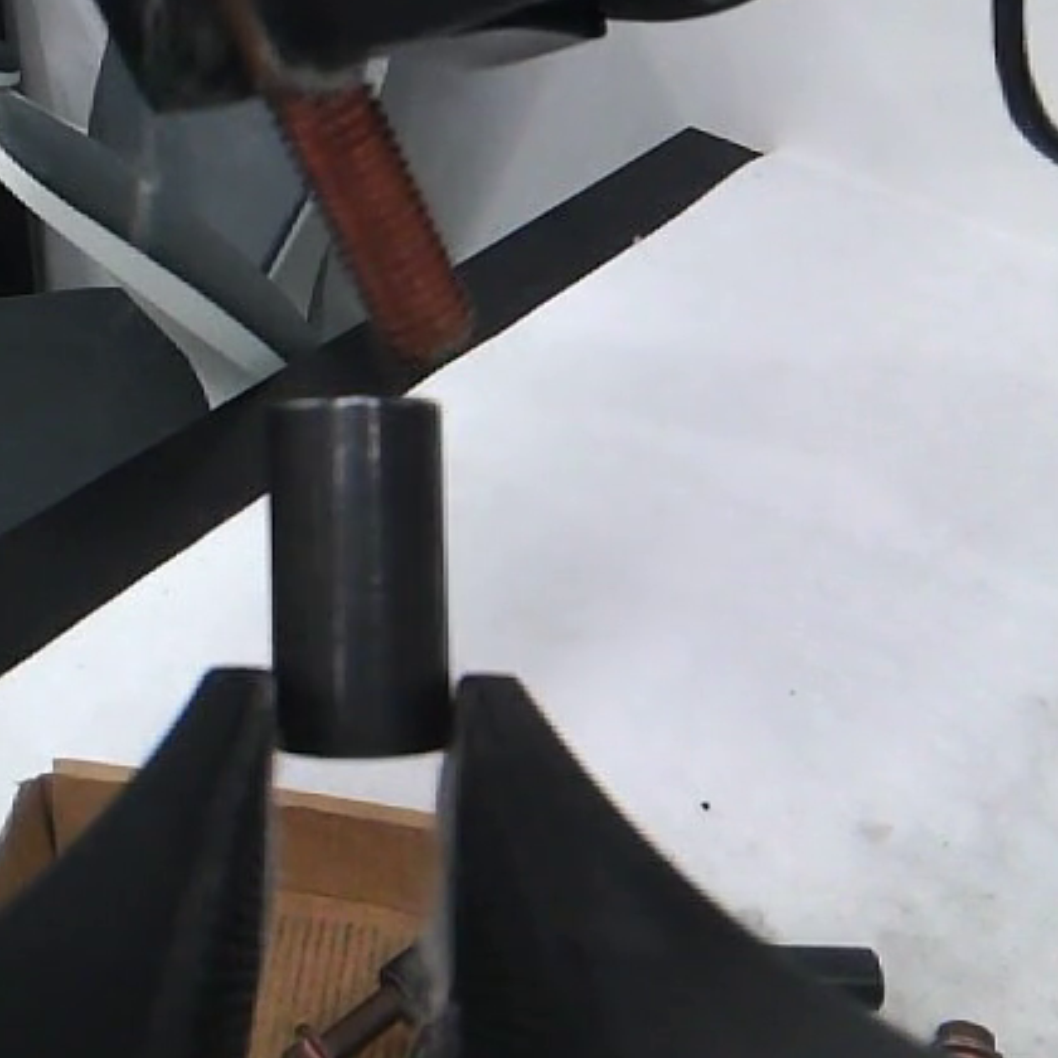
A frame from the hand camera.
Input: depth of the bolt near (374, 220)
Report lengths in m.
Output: Looks like 0.107 meters.
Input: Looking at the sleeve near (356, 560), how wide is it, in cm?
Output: Approximately 1.7 centimeters.
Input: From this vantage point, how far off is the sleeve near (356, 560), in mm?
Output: 115 millimeters, roughly.
